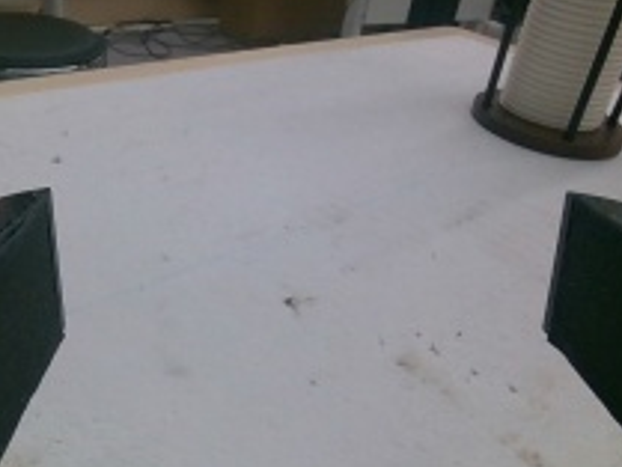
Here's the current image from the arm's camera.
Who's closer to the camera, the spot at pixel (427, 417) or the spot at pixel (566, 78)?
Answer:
spot at pixel (427, 417)
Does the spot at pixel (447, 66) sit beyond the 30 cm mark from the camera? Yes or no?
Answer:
Yes
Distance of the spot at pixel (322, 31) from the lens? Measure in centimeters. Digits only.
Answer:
279.3
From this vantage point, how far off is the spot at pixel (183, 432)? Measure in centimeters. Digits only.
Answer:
19.8
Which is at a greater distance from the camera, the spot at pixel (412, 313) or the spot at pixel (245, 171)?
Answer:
spot at pixel (245, 171)
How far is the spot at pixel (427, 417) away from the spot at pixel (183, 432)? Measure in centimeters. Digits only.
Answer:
8.3
